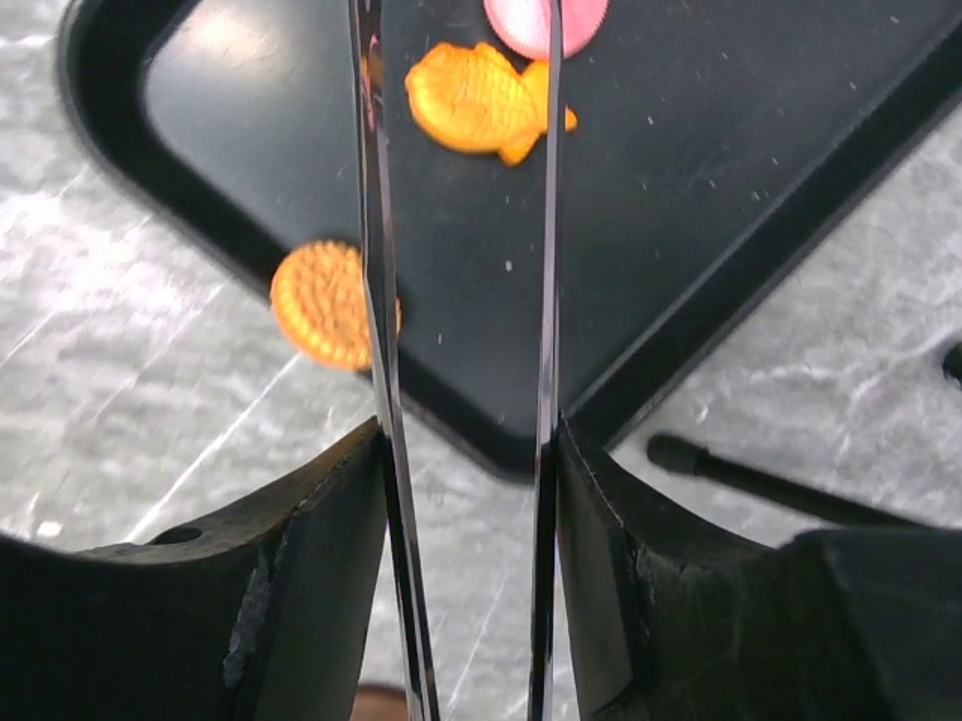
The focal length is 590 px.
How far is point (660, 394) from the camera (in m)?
0.25
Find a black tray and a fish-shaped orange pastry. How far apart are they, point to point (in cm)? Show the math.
Black tray: at (740, 119), depth ≈ 24.3 cm
Fish-shaped orange pastry: at (478, 105), depth ≈ 20.4 cm
Offset across the image ≈ 10.8 cm
Depth offset = 24.3 − 20.4 = 3.9 cm
Total distance = √(offset across the image² + depth offset²) = √(10.8² + 3.9²) = 11.5 cm
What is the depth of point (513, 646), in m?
0.31
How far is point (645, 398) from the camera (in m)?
0.25
